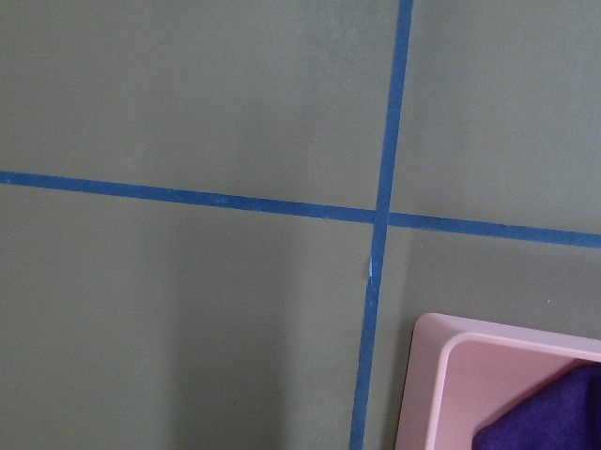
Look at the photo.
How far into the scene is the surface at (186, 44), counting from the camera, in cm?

32.8cm

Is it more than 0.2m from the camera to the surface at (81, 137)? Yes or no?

yes

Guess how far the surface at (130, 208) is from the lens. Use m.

0.329m

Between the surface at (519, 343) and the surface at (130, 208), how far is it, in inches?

10.8in

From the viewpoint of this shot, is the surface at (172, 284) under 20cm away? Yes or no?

no

